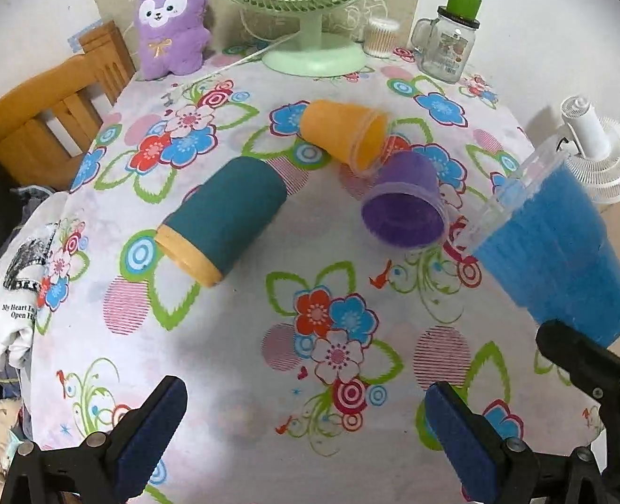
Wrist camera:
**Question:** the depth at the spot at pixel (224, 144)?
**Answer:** 12.5 inches

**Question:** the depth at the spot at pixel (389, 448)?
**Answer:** 7.2 inches

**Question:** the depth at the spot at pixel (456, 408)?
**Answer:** 3.1 inches

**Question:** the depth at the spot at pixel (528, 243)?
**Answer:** 3.3 inches

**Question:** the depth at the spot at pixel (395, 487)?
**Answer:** 6.6 inches

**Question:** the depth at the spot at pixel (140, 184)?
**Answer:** 11.6 inches

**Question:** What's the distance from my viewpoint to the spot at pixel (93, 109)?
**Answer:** 19.1 inches

